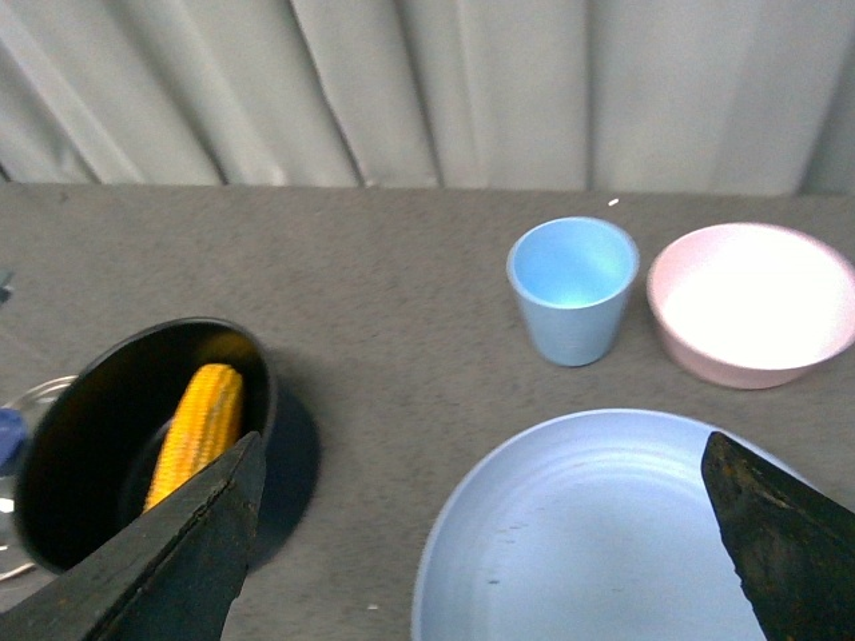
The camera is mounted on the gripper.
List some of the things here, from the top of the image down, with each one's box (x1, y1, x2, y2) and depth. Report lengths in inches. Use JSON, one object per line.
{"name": "blue cup", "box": [508, 218, 639, 366], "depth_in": 14.7}
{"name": "pink bowl", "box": [647, 223, 855, 389], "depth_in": 14.9}
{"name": "black pot", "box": [15, 318, 279, 572], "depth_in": 14.3}
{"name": "yellow corn cob", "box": [144, 365, 243, 511], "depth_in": 14.6}
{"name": "light blue plate", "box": [411, 410, 764, 641], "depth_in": 12.2}

